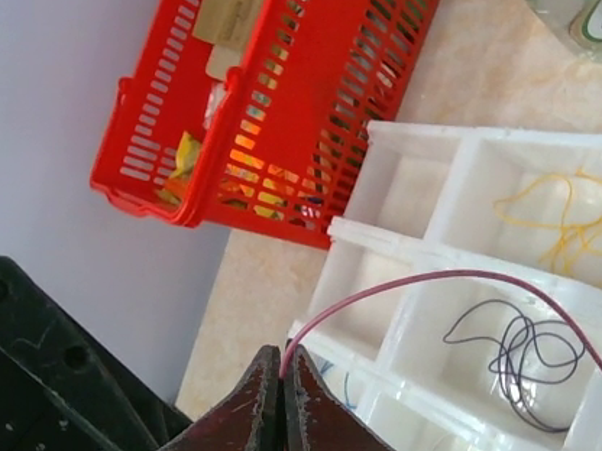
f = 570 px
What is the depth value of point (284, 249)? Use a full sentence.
Seen from the camera, point (284, 249) lies at a depth of 0.811 metres.
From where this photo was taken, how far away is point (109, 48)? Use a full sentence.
Point (109, 48) lies at roughly 0.846 metres from the camera.
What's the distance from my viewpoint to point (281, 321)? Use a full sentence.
Along the camera's viewing axis, point (281, 321) is 0.762 metres out.
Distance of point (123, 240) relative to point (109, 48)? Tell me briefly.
Straight-line distance, point (109, 48) to point (123, 240): 0.284 metres.
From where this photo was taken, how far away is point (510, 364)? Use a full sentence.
Relative to the camera, point (510, 364) sits at a depth of 0.493 metres.
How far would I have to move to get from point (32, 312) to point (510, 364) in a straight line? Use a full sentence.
The distance from point (32, 312) to point (510, 364) is 0.428 metres.
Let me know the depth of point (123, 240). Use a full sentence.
The depth of point (123, 240) is 0.885 metres.
